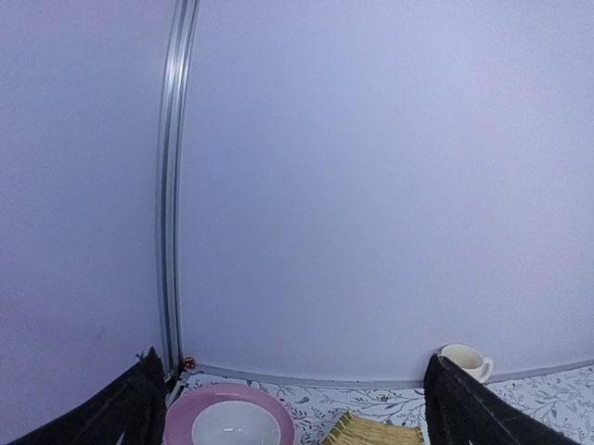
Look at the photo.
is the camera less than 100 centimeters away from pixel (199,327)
yep
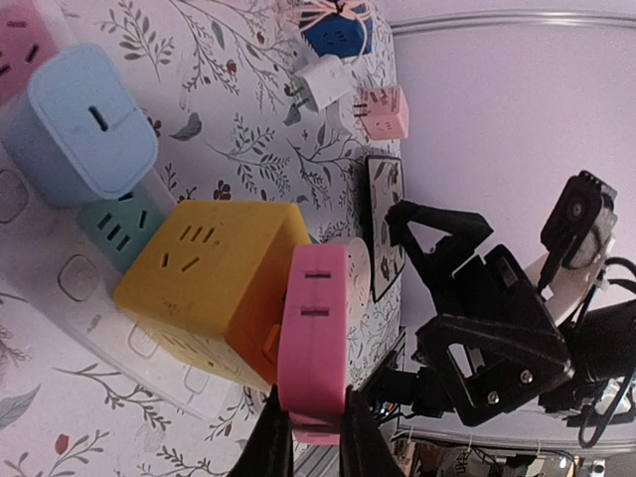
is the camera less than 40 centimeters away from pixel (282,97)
yep
